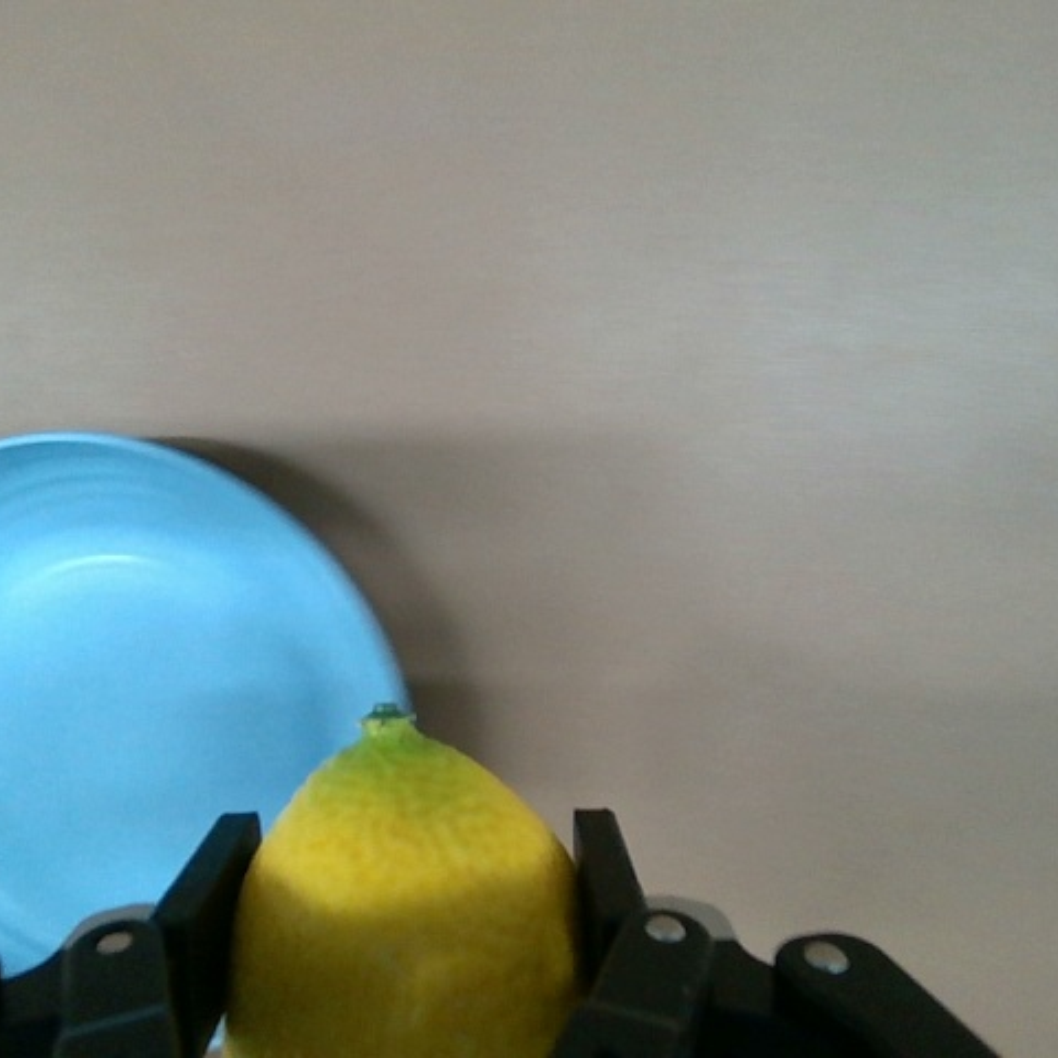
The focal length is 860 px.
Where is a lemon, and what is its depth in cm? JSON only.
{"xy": [406, 904], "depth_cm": 11.8}
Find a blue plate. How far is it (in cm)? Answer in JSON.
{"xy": [73, 649], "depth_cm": 27.5}
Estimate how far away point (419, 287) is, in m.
0.252
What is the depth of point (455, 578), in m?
0.263
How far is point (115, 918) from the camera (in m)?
0.119
